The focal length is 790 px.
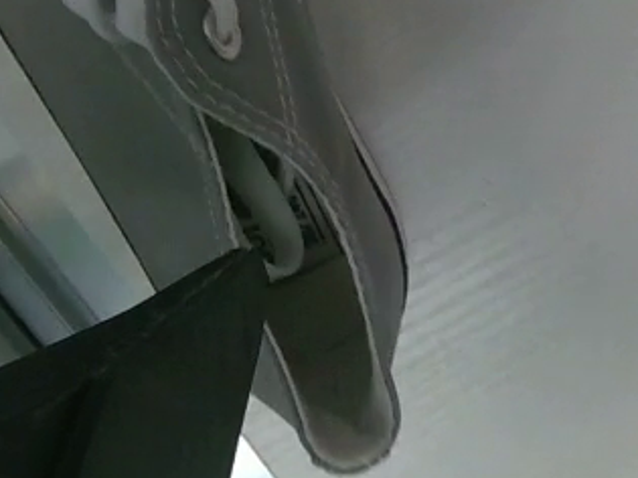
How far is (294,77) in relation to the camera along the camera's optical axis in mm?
165

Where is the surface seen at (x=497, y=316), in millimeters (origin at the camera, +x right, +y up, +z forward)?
(56, -25, 248)

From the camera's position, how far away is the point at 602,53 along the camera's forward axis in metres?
0.223

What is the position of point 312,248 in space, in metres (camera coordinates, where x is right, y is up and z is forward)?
(-0.001, -0.002, 0.191)

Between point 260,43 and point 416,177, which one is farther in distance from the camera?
point 416,177

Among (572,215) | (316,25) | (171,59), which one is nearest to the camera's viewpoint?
(171,59)

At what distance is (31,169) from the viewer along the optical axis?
229 mm

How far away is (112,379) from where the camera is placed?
0.094 metres

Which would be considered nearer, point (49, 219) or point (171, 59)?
point (171, 59)

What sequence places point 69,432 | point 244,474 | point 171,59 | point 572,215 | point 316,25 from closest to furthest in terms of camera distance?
1. point 69,432
2. point 171,59
3. point 316,25
4. point 572,215
5. point 244,474

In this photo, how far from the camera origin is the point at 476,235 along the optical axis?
23.9 centimetres

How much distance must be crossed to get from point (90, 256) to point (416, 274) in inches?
3.68

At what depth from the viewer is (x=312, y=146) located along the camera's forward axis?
0.167 metres

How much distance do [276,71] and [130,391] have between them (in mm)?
80

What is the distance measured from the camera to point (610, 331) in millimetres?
252

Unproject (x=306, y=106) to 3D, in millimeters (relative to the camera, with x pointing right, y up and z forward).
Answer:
(-2, 28, 169)

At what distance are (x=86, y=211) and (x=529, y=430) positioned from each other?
154mm

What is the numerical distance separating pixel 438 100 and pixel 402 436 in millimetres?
109

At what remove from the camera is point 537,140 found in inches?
9.08

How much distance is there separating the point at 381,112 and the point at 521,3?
5.1 cm

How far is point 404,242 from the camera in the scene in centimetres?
23.7

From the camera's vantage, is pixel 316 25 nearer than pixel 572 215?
Yes

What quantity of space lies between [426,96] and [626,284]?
0.091 metres
